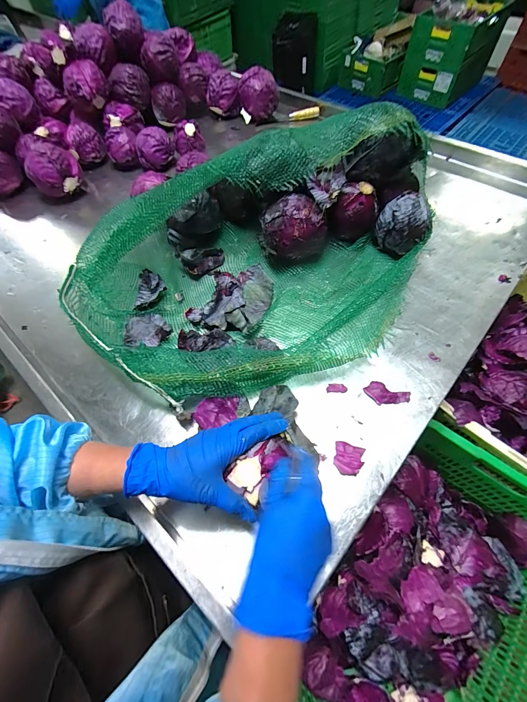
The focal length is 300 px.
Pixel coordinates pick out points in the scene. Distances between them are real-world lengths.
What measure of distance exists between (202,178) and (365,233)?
353 millimetres

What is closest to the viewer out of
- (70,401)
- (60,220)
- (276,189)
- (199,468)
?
(199,468)

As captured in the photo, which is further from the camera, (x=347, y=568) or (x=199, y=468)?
(x=347, y=568)

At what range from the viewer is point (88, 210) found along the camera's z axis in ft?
2.732

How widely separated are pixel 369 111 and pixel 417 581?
2.882 ft

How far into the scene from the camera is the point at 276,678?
0.224 meters

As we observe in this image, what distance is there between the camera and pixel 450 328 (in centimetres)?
55.9

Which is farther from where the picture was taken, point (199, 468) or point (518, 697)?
point (518, 697)

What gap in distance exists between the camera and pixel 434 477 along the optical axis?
28.29 inches

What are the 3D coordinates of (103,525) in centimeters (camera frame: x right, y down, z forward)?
(-17.0, 18.4, 32.2)

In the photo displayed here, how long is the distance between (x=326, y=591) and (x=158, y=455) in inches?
20.27

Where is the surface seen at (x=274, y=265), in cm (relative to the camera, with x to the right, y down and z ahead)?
(2.5, -18.8, 66.9)

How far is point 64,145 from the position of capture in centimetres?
86.3

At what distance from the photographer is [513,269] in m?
0.619

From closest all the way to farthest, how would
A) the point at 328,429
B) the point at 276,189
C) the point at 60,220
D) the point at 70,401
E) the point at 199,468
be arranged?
1. the point at 199,468
2. the point at 328,429
3. the point at 70,401
4. the point at 276,189
5. the point at 60,220

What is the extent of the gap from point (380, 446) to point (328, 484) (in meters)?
0.098

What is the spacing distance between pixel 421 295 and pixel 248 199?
1.358ft

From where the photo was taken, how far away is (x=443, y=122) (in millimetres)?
2146

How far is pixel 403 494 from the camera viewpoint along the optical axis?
680 millimetres

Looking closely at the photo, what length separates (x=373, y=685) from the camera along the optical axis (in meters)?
0.631

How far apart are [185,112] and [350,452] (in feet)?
3.711

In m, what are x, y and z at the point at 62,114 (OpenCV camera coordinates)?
(-0.601, -0.706, 0.909)

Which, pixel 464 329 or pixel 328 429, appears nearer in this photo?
pixel 328 429
